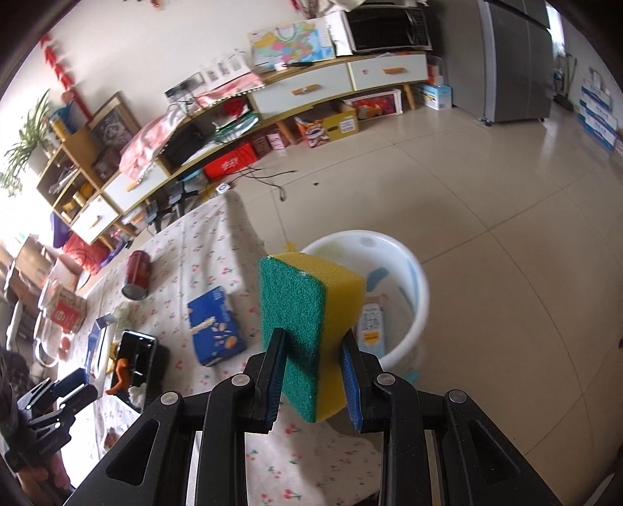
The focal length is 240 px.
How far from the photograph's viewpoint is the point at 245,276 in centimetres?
32.8

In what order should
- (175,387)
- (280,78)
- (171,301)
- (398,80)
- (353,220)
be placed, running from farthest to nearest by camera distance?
(398,80) → (280,78) → (353,220) → (171,301) → (175,387)

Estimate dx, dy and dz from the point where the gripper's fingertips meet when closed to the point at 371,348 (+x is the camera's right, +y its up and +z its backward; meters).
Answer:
(0.092, -0.082, -0.235)

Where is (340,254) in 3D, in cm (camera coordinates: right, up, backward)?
(3.9, 2.8, -33.9)

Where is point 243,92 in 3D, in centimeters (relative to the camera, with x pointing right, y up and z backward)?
(-30.2, 79.4, -79.3)

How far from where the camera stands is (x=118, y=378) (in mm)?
251

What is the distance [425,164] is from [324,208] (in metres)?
0.456

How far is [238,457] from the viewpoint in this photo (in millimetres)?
45

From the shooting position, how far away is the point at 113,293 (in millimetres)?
409

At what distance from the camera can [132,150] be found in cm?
82.7

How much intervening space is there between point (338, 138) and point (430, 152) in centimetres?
45.6

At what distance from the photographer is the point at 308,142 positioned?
3.438 feet

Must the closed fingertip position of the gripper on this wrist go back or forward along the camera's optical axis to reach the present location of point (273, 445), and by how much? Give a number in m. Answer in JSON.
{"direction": "forward", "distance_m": 0.064}

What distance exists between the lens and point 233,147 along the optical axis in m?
1.070

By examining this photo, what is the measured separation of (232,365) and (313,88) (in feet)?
3.802

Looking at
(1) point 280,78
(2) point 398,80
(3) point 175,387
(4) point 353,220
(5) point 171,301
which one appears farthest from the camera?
(2) point 398,80

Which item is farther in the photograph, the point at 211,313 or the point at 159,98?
the point at 159,98

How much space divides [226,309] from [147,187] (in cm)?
114.9

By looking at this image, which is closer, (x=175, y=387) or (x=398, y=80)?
(x=175, y=387)

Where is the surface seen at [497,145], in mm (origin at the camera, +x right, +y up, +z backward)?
(885, 621, -774)

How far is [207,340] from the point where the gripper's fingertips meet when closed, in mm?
176

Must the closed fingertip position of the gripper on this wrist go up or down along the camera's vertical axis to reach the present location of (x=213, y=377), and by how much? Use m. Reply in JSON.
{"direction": "down", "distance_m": 0.085}

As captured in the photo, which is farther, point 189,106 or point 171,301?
point 189,106

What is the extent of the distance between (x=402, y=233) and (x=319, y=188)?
1.241 feet

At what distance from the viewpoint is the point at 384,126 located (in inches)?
40.86

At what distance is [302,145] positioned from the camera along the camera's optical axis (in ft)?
3.638

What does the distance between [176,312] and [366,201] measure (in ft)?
2.189
